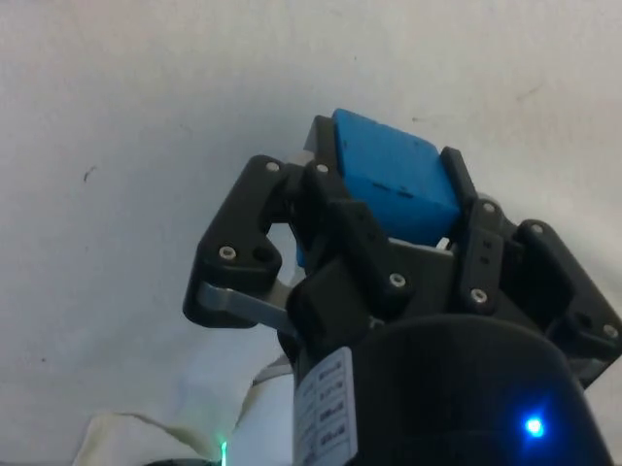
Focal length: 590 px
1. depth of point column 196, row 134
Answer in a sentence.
The image puts point column 196, row 134 at a depth of 39.2 cm.
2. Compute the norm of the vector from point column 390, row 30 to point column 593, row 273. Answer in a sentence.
Measured point to point, point column 390, row 30 and point column 593, row 273 are 27.3 cm apart.
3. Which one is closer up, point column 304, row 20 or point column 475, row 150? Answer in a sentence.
From the camera's viewpoint, the closer of point column 304, row 20 and point column 475, row 150 is point column 304, row 20.
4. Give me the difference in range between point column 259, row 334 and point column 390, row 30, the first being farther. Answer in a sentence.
Subtracting the depth of point column 390, row 30 from that of point column 259, row 334 gives 16.6 cm.
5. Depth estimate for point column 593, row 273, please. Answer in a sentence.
Seen from the camera, point column 593, row 273 lies at a depth of 48.8 cm.
